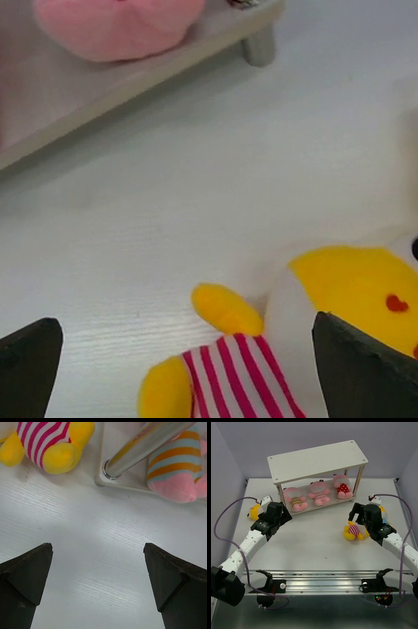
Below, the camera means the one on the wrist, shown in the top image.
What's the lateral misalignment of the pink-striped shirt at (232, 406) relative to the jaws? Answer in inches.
0.9 in to the right
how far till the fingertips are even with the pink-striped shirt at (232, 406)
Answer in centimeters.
1.3 cm
